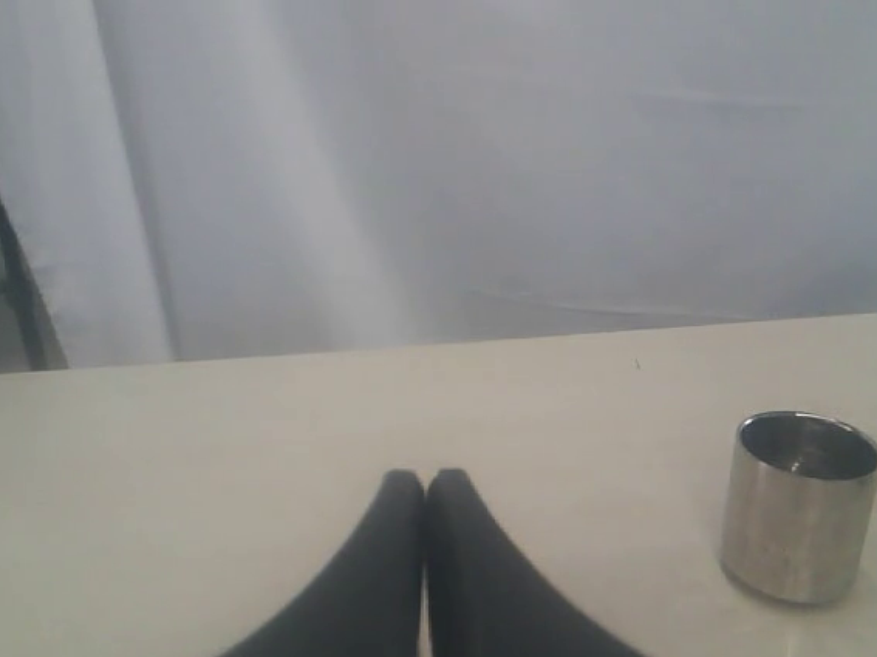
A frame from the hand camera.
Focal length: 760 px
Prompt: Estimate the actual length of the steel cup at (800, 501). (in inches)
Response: ~4.2 inches

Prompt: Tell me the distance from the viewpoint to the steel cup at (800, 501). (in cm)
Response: ~39.9 centimeters

